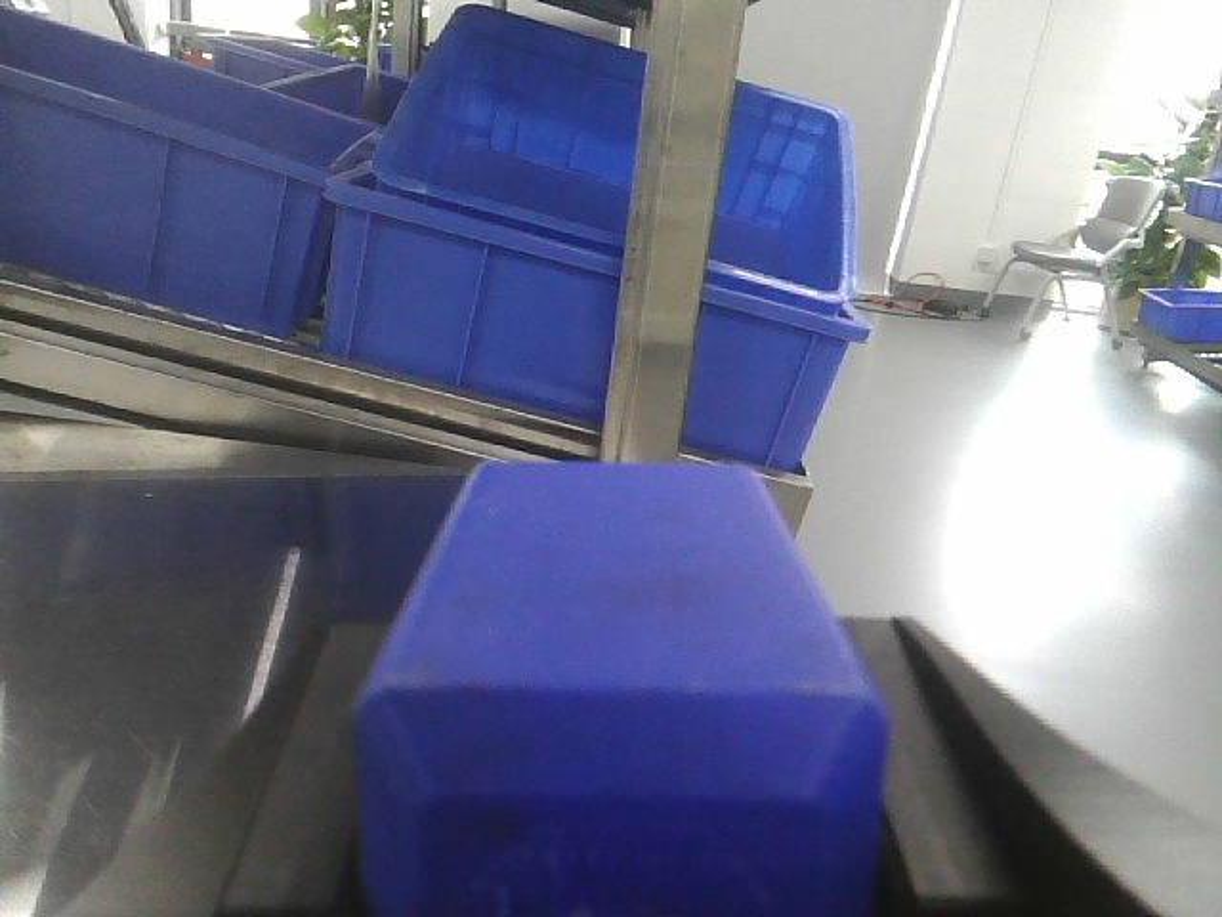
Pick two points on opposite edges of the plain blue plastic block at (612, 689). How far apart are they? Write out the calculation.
Physical size ≈ 3.9 cm
Edge pixels: (365, 689), (873, 689)
Size in pixels = 873 - 365 = 508 px
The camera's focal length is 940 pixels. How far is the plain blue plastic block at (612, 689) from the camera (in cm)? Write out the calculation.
Depth = focal length × physical size / size in pixels = 940 × 3.9 / 508 = 7.2 cm
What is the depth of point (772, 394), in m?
0.854
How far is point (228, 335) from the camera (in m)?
0.822
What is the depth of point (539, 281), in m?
0.814
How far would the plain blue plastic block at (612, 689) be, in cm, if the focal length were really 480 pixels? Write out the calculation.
Depth = focal length × physical size / size in pixels = 480 × 3.9 / 508 = 3.7 cm
